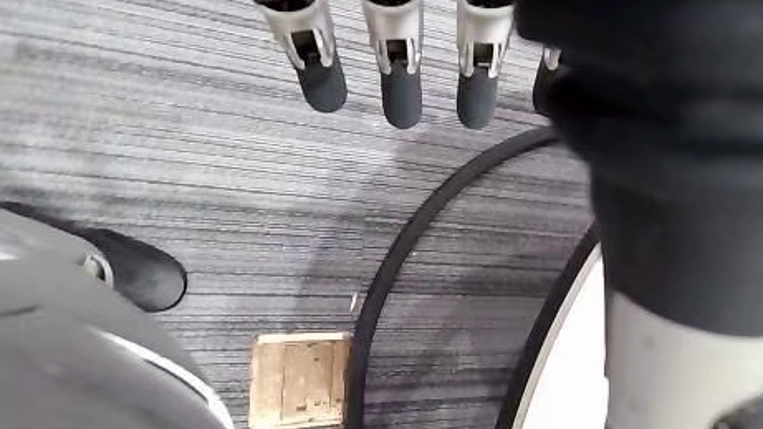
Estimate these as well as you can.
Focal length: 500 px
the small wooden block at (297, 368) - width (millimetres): 100
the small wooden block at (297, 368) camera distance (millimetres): 561
